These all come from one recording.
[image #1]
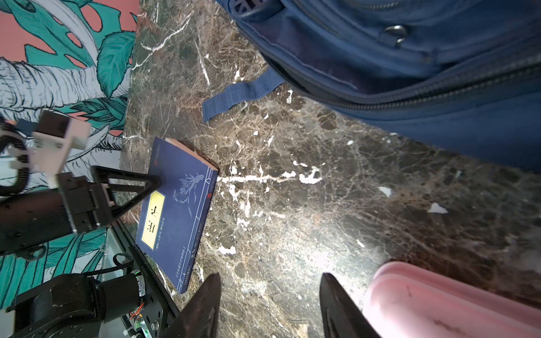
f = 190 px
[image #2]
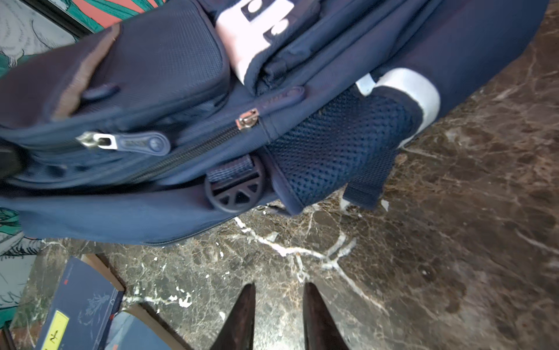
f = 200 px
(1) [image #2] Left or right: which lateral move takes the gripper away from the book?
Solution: right
